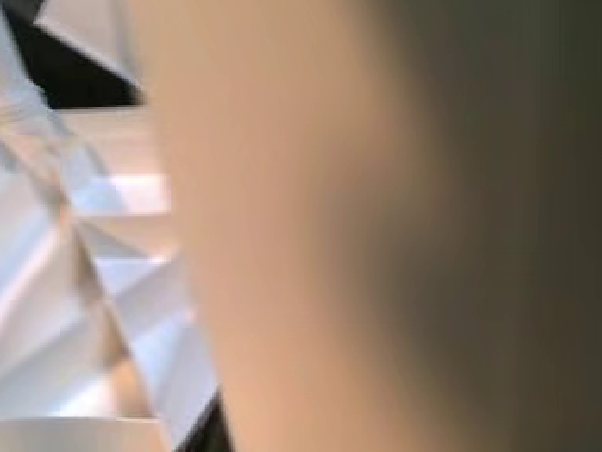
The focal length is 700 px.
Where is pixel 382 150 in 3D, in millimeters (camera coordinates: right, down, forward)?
(6, -5, 47)

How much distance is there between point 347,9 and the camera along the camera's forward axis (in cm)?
4.5

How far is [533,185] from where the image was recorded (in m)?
0.044

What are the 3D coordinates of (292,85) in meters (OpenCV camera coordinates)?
(0.000, -0.010, 0.049)

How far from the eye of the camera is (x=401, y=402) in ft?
0.178

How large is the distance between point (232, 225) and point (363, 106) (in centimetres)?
1.6

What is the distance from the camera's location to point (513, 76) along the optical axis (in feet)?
0.139

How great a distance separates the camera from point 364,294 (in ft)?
0.170

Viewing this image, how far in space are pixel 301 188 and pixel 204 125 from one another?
1.0 cm

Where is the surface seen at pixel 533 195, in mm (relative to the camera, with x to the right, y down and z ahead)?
(15, -2, 44)

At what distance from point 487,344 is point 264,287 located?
0.018m

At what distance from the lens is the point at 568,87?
41 millimetres

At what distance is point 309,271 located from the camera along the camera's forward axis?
5.3cm

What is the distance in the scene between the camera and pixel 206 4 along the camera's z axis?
1.94 inches

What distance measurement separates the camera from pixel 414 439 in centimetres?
5.5

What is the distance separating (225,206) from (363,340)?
0.015 meters

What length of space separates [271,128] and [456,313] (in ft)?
0.061

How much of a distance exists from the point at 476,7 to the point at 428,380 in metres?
0.027
